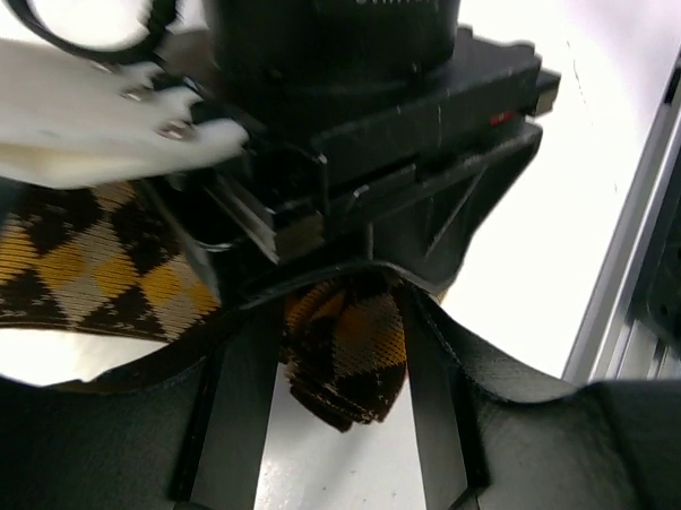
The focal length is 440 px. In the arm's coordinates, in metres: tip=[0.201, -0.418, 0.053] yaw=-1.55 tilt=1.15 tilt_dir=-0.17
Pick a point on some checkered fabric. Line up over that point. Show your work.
Checkered fabric: pixel (92, 261)
Spot straight below the gripper: (342, 294)
Gap right in the picture ~ -0.080 m
Gap up in the picture ~ 0.009 m
Picture right, in the arm's axes = (cos(yaw), sin(yaw)) = (cos(-1.55), sin(-1.55)) = (0.021, -1.000)
Picture up, in the arm's axes = (-sin(yaw), cos(yaw)) = (1.000, 0.021)
Move = gap right * picture right + gap up * picture up = -0.080 * (0.021, -1.000) + 0.009 * (1.000, 0.021) = (0.007, 0.080) m
New position = tip + move = (0.201, -0.418) + (0.007, 0.080) = (0.208, -0.338) m
Length of the move = sqrt(0.007**2 + 0.080**2) = 0.080 m
Already lined up (within 0.02 m)? 0.080 >= 0.02, so no
